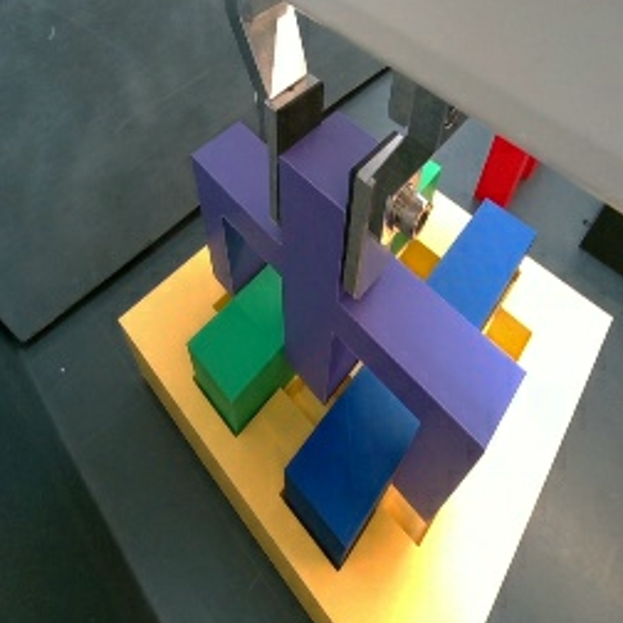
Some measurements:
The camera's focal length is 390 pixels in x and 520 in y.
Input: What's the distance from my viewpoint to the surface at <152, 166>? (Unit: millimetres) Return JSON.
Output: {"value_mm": 332}
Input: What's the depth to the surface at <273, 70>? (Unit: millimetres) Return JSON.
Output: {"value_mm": 125}
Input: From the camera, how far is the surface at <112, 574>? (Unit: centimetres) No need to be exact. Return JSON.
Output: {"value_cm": 20}
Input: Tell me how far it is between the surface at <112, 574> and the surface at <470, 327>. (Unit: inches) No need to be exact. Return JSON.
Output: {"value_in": 8}
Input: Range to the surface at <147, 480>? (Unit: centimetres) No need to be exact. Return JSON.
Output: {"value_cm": 25}
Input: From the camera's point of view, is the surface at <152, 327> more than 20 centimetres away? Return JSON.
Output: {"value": true}
